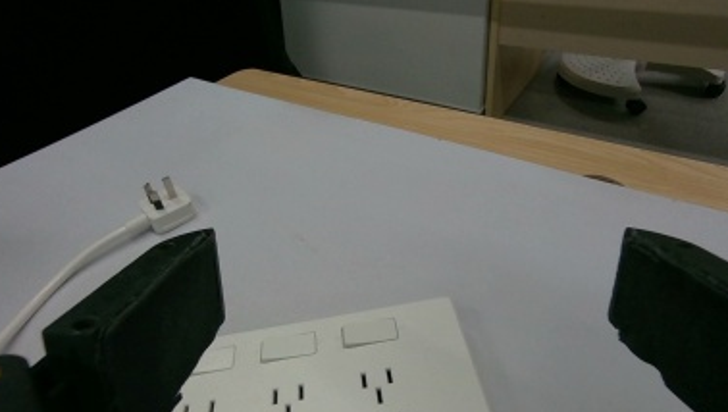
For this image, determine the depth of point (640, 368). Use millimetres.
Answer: That's 214 millimetres.
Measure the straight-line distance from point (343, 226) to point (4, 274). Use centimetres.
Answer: About 26.6 centimetres.
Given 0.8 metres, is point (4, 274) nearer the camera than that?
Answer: Yes
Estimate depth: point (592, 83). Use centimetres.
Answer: That's 158.0 centimetres.
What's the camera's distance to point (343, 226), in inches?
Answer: It's roughly 12.9 inches from the lens.
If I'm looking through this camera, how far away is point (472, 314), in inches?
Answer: It's 9.9 inches away.
